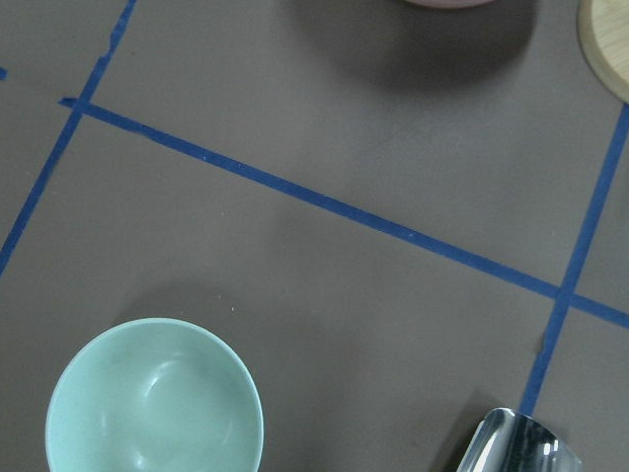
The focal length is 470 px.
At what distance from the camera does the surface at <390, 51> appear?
Approximately 373 millimeters.

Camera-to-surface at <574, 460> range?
Estimated at 318 millimeters.

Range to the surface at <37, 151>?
Roughly 370 millimeters from the viewpoint.

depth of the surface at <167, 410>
Looks like 338 millimeters.

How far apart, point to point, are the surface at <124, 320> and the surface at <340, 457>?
That's roughly 187 millimeters.

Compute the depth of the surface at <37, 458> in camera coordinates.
It's about 340 millimeters away.

